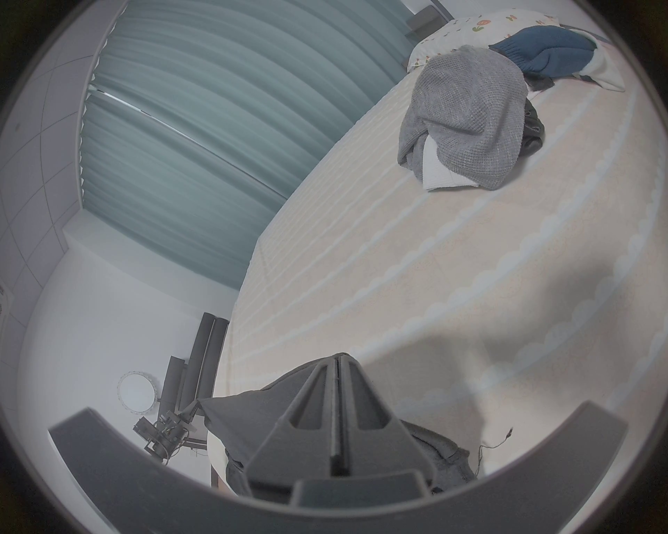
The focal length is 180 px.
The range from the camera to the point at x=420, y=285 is 19.4cm.
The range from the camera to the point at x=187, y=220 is 148.9cm.
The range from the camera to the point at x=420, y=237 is 22.2cm.
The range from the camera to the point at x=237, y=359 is 58.0cm.
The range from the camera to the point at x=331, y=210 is 49.5cm.
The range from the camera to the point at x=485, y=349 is 11.6cm.
